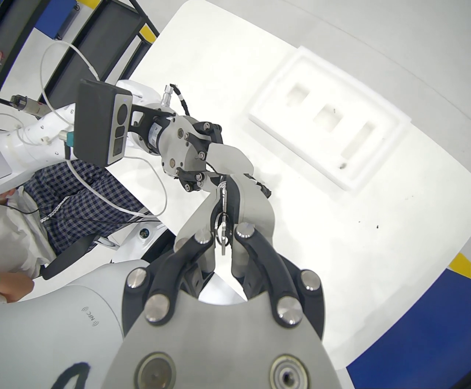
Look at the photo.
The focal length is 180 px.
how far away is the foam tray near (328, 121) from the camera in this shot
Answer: It's about 40.8 cm away.
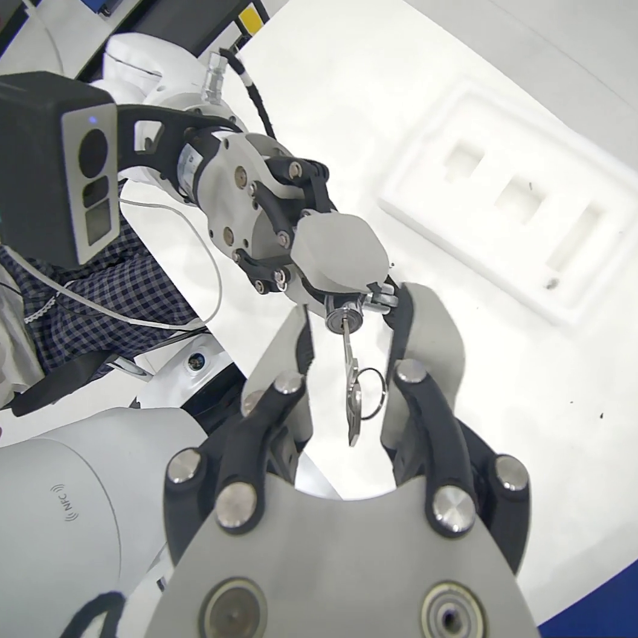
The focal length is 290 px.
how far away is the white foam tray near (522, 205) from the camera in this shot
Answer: It's about 37.5 cm away.
